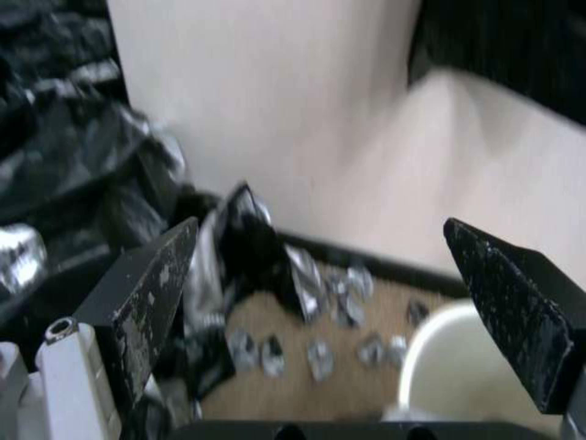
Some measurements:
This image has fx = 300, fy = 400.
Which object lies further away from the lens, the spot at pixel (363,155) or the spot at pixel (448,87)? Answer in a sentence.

The spot at pixel (363,155) is further.

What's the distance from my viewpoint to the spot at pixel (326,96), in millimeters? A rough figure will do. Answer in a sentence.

The depth is 498mm.

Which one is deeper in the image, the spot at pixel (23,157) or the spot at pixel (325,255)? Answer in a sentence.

The spot at pixel (325,255) sits farther back.

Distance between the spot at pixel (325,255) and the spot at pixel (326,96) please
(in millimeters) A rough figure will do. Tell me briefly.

Estimated: 287mm.

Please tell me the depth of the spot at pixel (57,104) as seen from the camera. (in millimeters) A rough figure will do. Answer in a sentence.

That's 432mm.

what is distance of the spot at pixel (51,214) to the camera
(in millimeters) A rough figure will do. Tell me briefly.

Roughly 386mm.

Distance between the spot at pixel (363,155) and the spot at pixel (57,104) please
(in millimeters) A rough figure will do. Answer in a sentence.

They're about 485mm apart.

